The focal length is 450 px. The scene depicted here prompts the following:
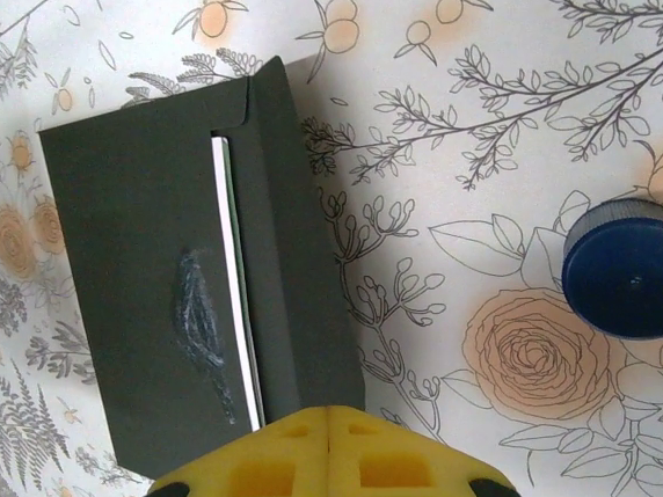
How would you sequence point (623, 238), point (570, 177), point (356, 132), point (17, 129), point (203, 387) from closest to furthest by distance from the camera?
point (623, 238), point (570, 177), point (356, 132), point (203, 387), point (17, 129)

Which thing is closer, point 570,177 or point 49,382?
point 570,177

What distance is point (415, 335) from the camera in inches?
5.45

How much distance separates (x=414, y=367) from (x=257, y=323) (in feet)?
0.192

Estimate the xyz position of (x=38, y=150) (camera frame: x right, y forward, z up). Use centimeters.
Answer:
(-13.8, 21.0, 4.7)

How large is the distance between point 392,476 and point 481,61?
9.6 cm

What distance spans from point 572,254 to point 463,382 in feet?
0.193

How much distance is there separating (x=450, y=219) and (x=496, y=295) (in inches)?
0.96

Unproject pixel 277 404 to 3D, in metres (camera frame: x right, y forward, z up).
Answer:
(-0.020, 0.165, -0.058)

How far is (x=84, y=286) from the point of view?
0.214 metres

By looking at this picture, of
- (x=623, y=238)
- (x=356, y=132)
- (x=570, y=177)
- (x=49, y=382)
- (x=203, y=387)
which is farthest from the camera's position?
(x=49, y=382)

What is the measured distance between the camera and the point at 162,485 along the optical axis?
0.201 feet

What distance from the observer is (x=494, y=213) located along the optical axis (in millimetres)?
120

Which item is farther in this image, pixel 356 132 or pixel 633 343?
pixel 356 132

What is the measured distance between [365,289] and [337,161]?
0.040 metres

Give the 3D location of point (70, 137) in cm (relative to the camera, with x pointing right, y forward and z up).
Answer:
(-11.4, 19.4, 4.8)

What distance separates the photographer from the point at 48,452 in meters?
0.281

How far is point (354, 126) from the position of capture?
0.435ft

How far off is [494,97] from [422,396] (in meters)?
0.090

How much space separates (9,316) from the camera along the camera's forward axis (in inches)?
10.35

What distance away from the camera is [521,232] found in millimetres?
117

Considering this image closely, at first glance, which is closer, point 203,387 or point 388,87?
point 388,87

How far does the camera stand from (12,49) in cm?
20.3
